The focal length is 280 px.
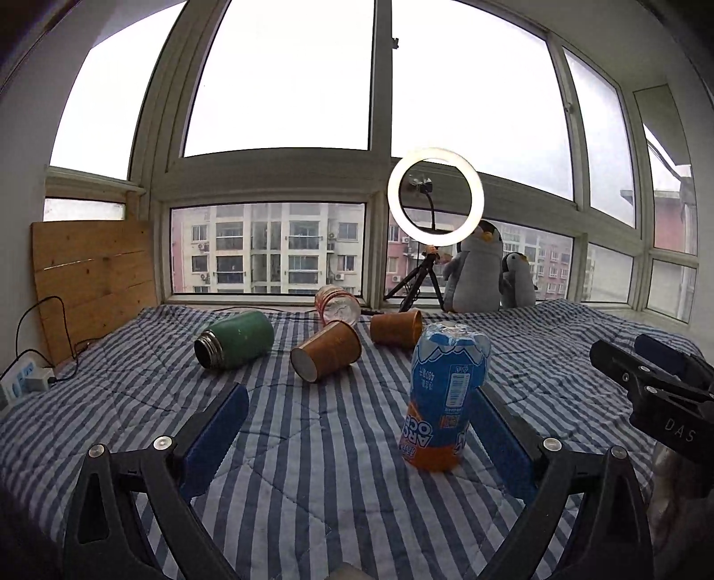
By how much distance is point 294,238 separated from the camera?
79.8cm

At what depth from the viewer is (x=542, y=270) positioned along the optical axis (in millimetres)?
928

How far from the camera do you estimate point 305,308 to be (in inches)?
30.78

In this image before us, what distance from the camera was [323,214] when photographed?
789 millimetres

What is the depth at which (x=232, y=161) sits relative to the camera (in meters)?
0.655

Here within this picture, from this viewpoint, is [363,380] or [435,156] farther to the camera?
[435,156]

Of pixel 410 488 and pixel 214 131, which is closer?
pixel 410 488

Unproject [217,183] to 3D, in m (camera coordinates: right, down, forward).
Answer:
(-0.410, -0.350, 0.665)

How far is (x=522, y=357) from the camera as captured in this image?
45.1cm

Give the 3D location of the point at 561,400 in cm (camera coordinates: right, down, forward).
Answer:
(29.2, 13.9, 29.8)

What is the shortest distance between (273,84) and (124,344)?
2.696 feet

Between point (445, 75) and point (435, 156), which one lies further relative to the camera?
point (445, 75)

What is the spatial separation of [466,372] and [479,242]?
655 mm

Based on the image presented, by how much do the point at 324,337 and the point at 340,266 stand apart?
48.8 centimetres

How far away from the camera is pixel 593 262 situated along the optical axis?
0.942 m

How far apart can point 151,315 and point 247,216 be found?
0.409 meters

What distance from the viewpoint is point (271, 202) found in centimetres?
74.9

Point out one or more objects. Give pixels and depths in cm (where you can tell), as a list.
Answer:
- green flask [234,339]: 36.9 cm
- blue-and-orange labelled cup [444,397]: 19.7 cm
- clear pinkish jar [337,304]
- striped bed cover [313,428]: 26.6 cm
